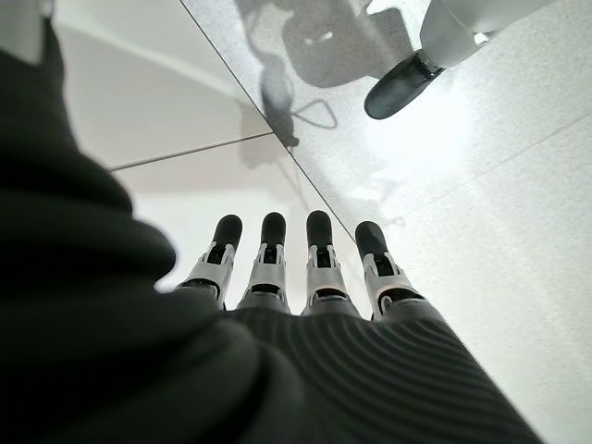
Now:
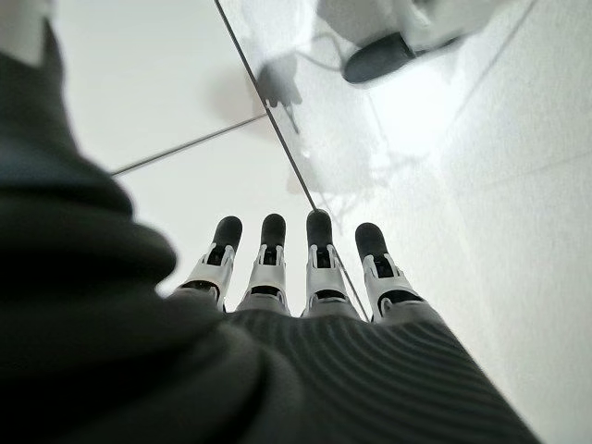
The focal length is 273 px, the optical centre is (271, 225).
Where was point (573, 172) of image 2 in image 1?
out of view
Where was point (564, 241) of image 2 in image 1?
out of view
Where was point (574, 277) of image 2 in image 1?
out of view
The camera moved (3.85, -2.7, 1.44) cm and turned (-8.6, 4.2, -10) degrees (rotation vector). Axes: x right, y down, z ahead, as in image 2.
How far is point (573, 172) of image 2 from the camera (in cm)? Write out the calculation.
Match in image 1: out of view, so can't triangulate
Depth by eye ≈ 43.0 cm
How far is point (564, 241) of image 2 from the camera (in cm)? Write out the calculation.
Match in image 1: out of view, so can't triangulate
Depth by eye ≈ 47.6 cm
